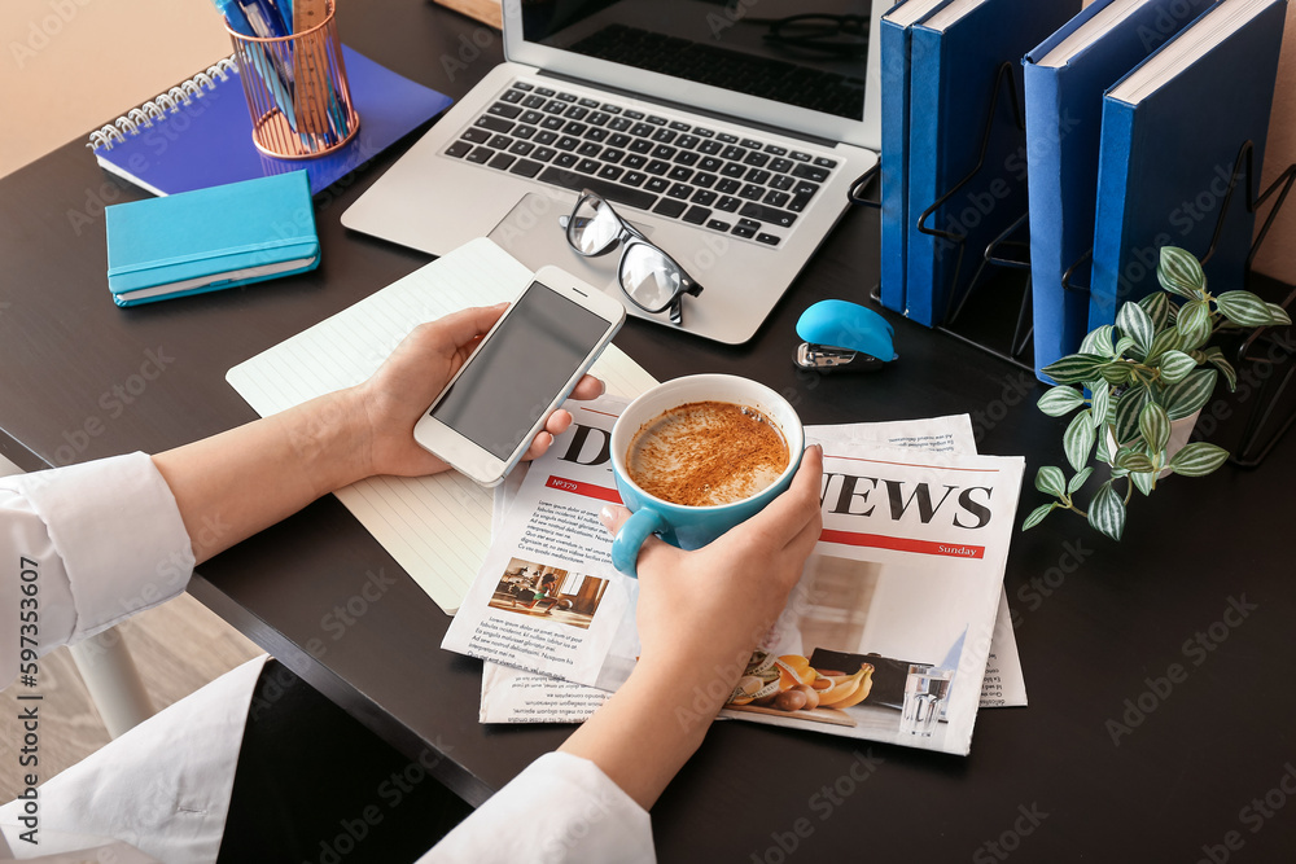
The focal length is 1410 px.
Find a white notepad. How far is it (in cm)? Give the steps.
Position in the image: (354, 355)
Opposite edges: (397, 281), (447, 612)
Size in pixels = √((447 - 397)² + (612 - 281)²) = 335 px
Real size ≈ 21.0 cm
Distance from the camera = focal length × real size / size in pixels = 1410 × 21.0 / 335 = 88.4 cm
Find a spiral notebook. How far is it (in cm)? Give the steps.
Position in the image: (222, 131)
Opposite edges: (92, 149), (450, 100)
Size in pixels = √((450 - 92)² + (149 - 100)²) = 361 px
Real size ≈ 27.0 cm
Distance from the camera = focal length × real size / size in pixels = 1410 × 27.0 / 361 = 105.5 cm
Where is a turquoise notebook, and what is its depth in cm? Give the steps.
Position in the image: (211, 238)
Opposite edges: (108, 262), (312, 215)
Size in pixels = √((312 - 108)² + (262 - 215)²) = 209 px
Real size ≈ 14.2 cm
Distance from the camera = focal length × real size / size in pixels = 1410 × 14.2 / 209 = 95.8 cm
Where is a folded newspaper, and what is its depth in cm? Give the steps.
Position in the image: (828, 623)
Opposite edges: (467, 596), (999, 584)
Size in pixels = √((999 - 467)² + (596 - 584)²) = 532 px
Real size ≈ 28.7 cm
Distance from the camera = focal length × real size / size in pixels = 1410 × 28.7 / 532 = 76.1 cm
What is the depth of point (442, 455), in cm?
81.5
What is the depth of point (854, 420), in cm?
85.0
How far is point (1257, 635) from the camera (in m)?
0.742
